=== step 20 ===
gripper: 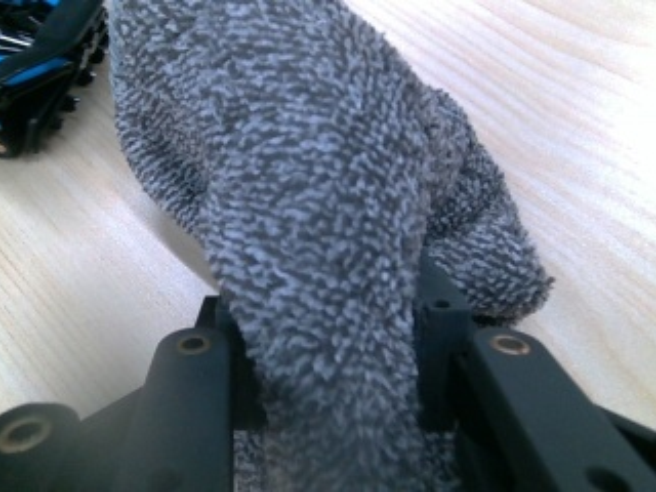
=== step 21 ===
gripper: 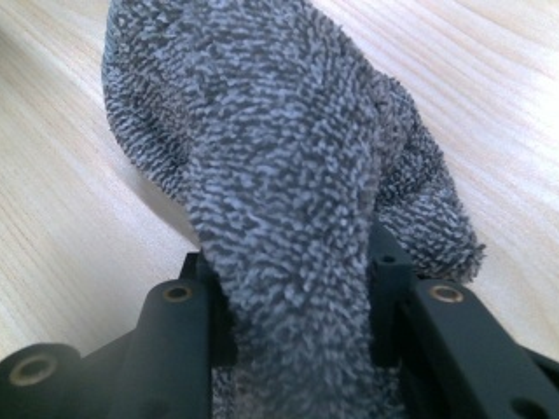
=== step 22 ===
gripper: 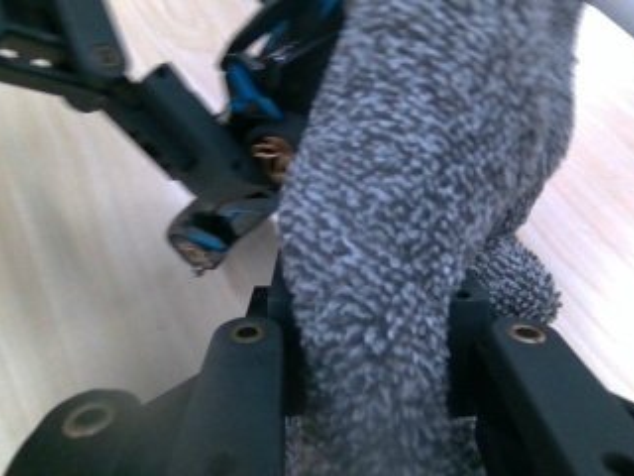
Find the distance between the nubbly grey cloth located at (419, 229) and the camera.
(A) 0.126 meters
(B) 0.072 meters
(B) 0.072 meters
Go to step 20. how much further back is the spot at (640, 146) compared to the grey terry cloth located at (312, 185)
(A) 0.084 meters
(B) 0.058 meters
(A) 0.084 meters
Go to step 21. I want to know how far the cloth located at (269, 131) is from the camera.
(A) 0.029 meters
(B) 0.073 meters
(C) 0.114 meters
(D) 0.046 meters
(B) 0.073 meters
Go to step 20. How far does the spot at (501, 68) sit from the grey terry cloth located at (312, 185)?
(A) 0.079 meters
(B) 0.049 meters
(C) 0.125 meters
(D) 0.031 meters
(C) 0.125 meters
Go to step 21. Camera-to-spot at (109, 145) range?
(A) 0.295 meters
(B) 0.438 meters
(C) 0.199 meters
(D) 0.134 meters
(D) 0.134 meters
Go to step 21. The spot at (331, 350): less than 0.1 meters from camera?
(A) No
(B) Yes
(B) Yes
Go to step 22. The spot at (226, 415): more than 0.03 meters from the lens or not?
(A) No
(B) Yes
(B) Yes
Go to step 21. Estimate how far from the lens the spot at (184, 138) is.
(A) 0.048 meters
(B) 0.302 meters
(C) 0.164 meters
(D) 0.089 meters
(D) 0.089 meters
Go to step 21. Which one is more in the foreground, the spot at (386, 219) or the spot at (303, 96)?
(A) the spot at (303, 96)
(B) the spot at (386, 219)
(A) the spot at (303, 96)
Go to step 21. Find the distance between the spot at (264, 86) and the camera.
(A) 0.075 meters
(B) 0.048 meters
(A) 0.075 meters
